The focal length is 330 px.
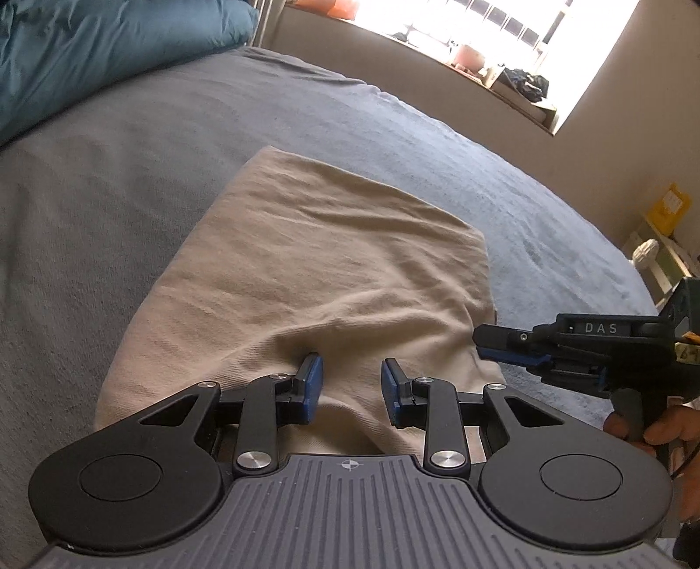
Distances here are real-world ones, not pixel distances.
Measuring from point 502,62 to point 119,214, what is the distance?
6.298 feet

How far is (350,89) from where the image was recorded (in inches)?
24.69

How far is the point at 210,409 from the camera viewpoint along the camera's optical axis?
0.270ft

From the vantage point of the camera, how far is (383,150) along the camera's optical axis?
449 mm

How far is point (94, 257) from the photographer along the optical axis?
0.555 ft

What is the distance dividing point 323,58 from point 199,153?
1.247m

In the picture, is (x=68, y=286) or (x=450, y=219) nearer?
(x=68, y=286)

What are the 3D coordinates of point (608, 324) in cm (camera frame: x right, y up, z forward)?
(14.8, -1.9, 14.8)

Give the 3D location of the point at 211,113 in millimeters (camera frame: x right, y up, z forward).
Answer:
(-175, 222, 344)

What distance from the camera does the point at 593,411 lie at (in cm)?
27.4

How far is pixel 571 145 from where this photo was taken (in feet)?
3.853

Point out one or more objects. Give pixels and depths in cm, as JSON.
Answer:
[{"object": "grey bedspread", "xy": [110, 175], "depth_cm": 21.5}, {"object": "folded beige garment", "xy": [324, 263], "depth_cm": 19.2}]

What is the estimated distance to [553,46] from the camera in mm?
1270

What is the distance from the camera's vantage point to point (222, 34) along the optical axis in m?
0.518

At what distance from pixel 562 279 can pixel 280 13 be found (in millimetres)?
1465

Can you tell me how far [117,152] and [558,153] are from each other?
162.3 centimetres

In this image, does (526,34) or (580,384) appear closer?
(580,384)

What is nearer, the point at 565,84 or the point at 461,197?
the point at 461,197
